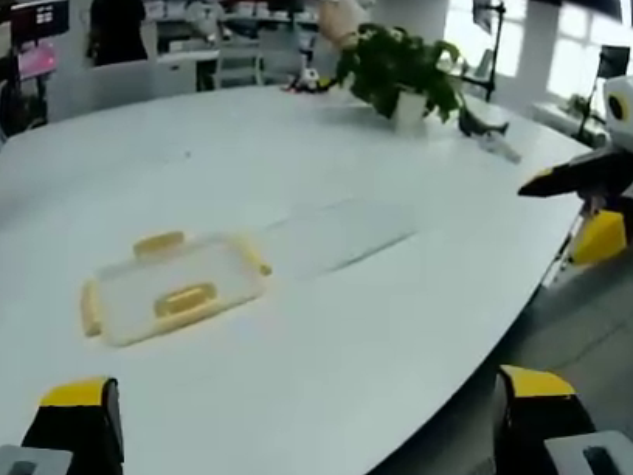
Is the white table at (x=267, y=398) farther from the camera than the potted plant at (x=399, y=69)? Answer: No
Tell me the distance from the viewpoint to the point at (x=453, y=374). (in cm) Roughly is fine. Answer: That's 26 centimetres.
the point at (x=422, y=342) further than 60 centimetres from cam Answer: No
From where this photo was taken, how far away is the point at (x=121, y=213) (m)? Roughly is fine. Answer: It's 0.41 metres away.
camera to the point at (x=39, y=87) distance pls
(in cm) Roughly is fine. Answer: Depth: 196 centimetres.
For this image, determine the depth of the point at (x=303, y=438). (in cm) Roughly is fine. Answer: That's 21 centimetres.
